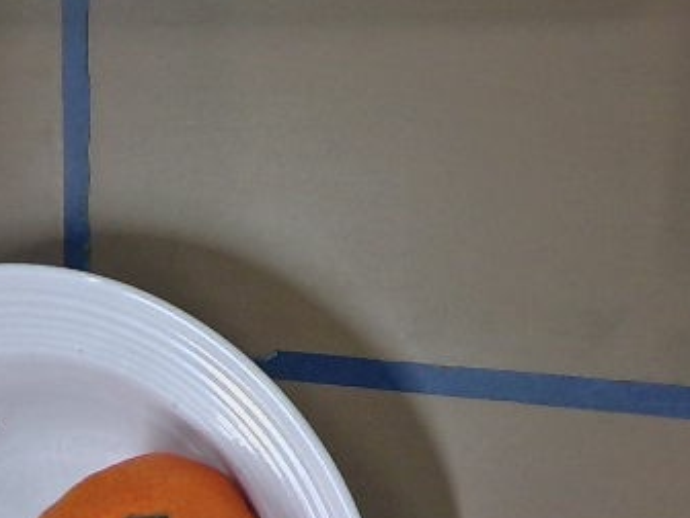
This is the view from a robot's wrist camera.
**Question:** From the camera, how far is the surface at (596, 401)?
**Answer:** 28.7 cm

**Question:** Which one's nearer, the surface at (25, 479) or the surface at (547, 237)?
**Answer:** the surface at (547, 237)

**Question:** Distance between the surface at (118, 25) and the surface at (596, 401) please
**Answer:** 19.0 cm

